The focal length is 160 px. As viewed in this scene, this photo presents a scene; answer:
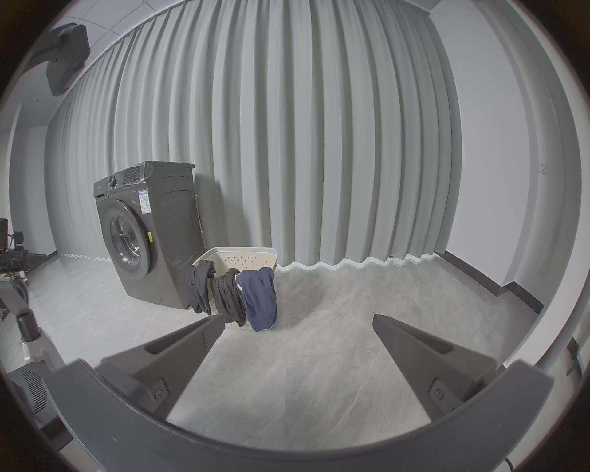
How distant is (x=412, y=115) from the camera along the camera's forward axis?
882 mm

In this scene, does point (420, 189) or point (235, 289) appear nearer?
point (235, 289)

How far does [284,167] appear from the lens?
1018 mm

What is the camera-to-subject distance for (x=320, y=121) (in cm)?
94.8

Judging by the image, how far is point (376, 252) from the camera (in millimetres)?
1280

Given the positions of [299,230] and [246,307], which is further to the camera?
[299,230]

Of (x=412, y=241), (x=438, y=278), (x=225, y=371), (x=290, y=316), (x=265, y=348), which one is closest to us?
(x=225, y=371)

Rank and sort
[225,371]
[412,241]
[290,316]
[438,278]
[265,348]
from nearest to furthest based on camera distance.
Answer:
[225,371], [265,348], [290,316], [438,278], [412,241]

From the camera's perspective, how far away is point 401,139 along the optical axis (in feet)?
3.072

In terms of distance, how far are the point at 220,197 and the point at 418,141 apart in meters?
1.583

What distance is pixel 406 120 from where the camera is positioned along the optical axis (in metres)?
0.917

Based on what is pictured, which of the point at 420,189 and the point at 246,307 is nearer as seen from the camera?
the point at 246,307

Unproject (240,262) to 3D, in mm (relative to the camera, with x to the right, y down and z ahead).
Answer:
(-301, 148, 843)

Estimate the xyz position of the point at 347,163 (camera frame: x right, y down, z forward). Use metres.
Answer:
(0.363, -0.507, 1.032)

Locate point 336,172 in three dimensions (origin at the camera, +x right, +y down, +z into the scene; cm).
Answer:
(28.4, -43.1, 103.6)

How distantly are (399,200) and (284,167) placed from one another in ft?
3.033

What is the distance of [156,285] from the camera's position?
2.331 ft

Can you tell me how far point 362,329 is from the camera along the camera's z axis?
0.685 m

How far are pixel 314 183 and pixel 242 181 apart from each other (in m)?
0.522

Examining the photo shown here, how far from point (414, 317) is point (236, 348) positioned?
36.54 inches

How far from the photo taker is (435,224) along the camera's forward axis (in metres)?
1.196

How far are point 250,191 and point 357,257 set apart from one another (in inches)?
38.35

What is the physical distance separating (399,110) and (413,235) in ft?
3.423
